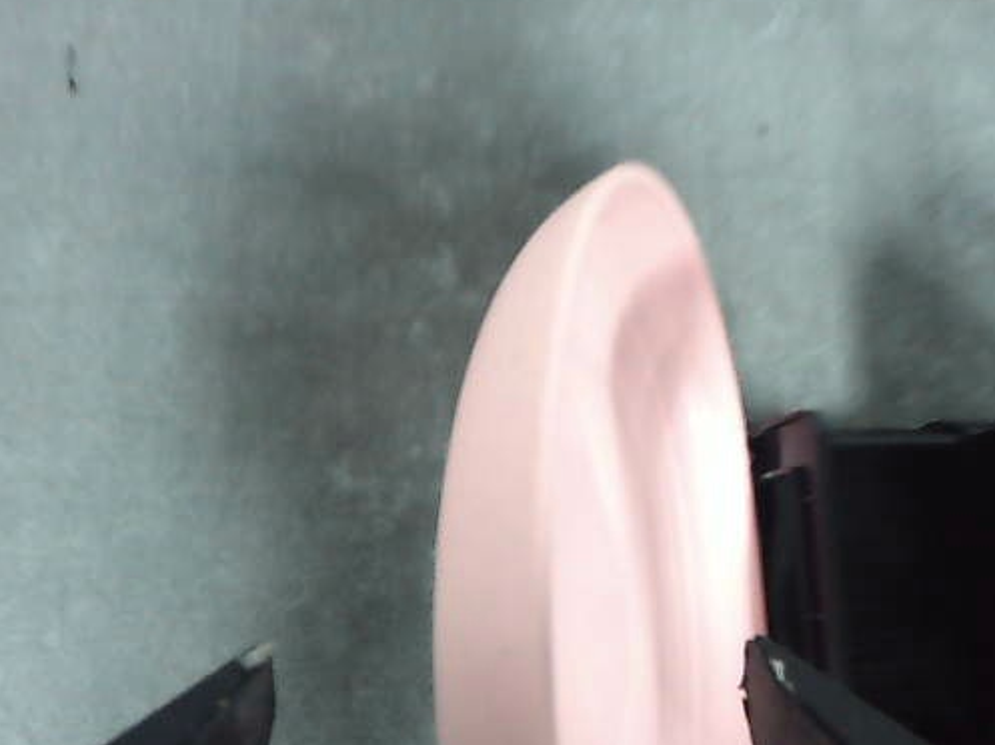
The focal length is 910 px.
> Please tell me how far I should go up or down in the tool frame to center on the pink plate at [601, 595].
down by 5.0 cm
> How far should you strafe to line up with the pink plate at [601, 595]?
right by 2.3 cm
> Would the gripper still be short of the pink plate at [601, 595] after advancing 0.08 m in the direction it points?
yes
